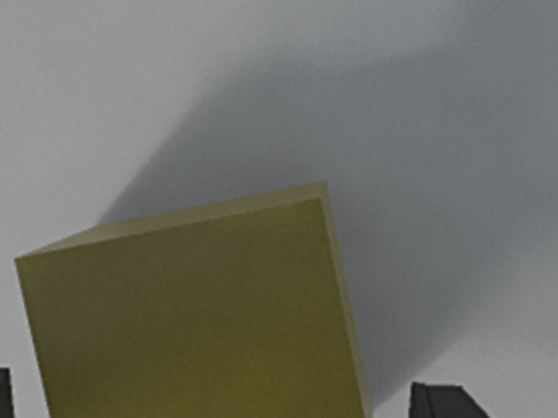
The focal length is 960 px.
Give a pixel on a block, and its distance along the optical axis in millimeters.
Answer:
(203, 370), 117 millimeters

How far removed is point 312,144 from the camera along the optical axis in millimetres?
151

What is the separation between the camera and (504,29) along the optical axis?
0.148m

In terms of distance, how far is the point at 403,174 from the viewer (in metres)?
0.151

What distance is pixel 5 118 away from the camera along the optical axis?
0.154m

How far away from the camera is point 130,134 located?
6.03 inches
